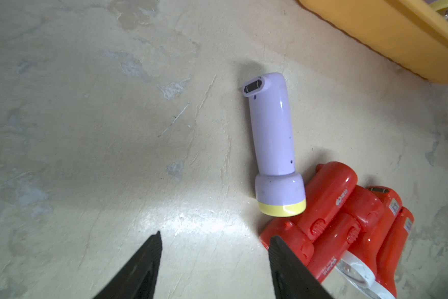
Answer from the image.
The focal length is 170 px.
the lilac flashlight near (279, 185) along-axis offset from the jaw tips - 58mm.
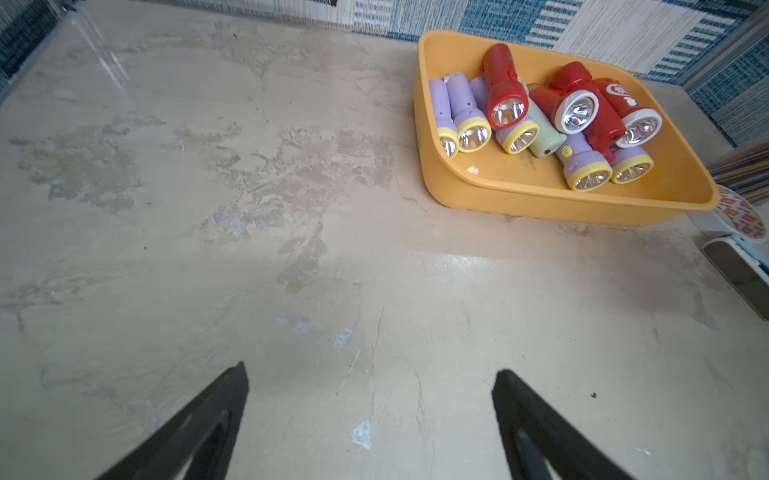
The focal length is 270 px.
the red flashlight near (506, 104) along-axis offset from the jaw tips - 295mm.
